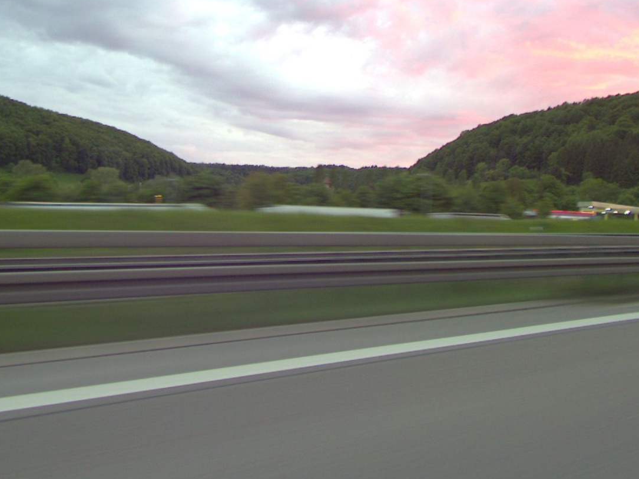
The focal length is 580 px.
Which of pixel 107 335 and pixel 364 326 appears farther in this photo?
pixel 364 326

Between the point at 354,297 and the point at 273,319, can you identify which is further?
the point at 354,297

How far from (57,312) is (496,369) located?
17.1ft

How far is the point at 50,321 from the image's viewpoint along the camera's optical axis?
651 centimetres

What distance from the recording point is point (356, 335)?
7.85 metres

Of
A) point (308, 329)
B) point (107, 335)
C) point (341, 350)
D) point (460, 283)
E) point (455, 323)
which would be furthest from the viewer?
point (460, 283)

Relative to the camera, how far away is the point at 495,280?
34.0ft

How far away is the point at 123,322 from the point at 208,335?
1065 mm

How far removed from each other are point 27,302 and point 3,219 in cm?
2262

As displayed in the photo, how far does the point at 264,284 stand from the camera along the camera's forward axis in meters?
7.48

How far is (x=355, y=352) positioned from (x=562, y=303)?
603 cm

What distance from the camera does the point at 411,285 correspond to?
9.14 m

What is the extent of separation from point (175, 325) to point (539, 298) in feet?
23.0

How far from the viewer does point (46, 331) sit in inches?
235

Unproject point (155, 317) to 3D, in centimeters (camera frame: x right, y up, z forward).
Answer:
(-207, -95, 710)

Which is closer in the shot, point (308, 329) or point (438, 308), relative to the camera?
point (308, 329)

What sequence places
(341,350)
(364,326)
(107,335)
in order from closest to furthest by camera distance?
1. (107,335)
2. (341,350)
3. (364,326)

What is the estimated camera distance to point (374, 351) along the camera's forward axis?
6.88 metres

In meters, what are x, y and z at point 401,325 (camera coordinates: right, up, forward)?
(1.12, -1.16, 8.52)

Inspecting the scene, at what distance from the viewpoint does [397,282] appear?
351 inches

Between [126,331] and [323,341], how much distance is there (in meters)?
2.40

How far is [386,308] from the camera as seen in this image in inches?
351

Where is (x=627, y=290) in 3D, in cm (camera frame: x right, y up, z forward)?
(672, -106, 1421)
